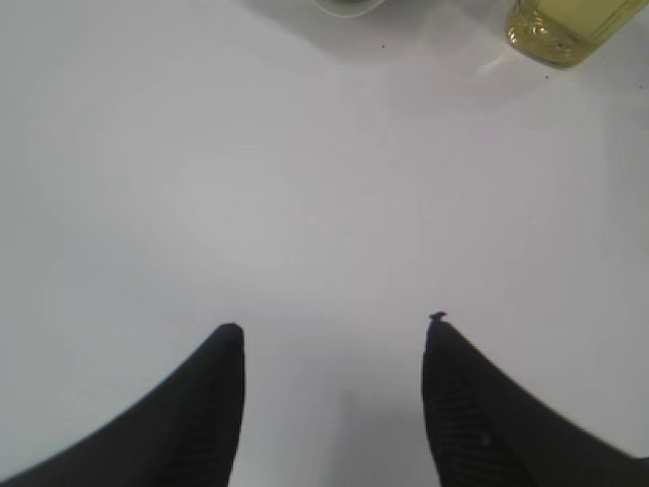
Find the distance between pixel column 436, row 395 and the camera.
About 10.7 centimetres.

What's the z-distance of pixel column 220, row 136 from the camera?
Roughly 33.4 centimetres.

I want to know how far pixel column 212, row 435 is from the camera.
The depth is 9.2 centimetres.

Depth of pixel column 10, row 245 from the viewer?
32.1 centimetres.

